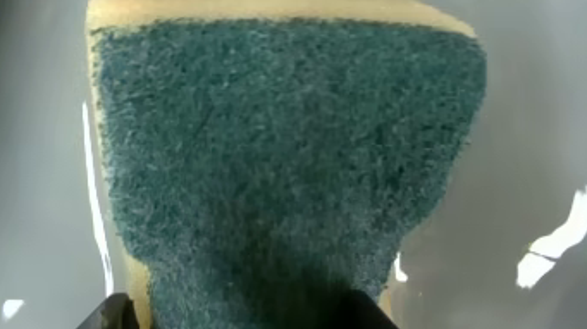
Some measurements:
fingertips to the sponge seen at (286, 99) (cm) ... 4
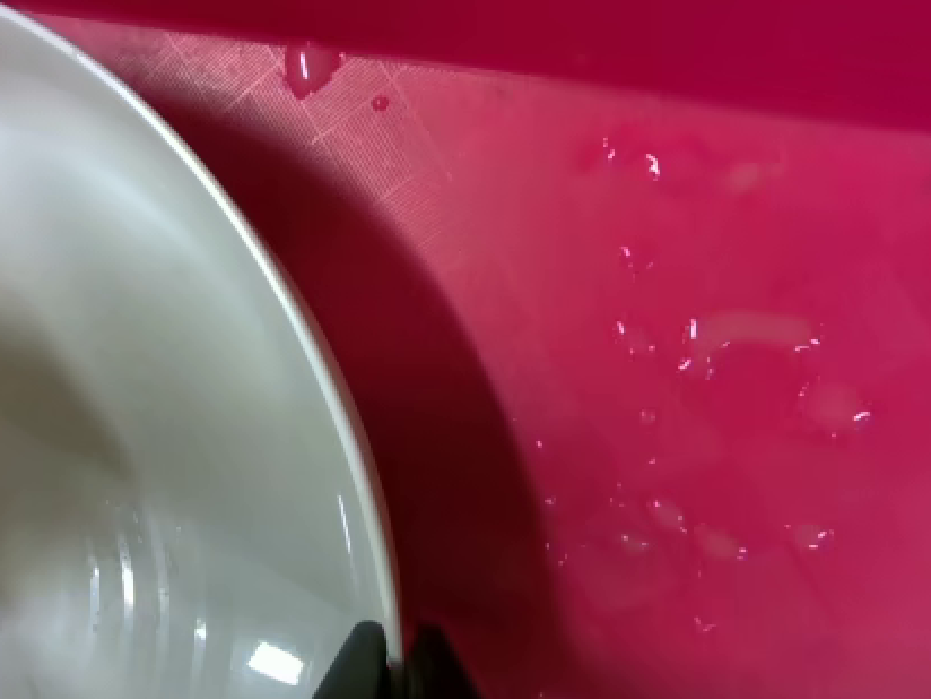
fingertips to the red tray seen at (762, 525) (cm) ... 5
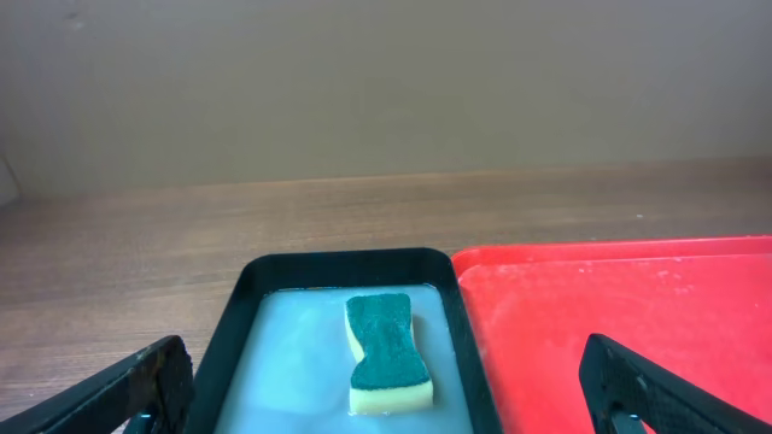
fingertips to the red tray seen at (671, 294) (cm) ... 37
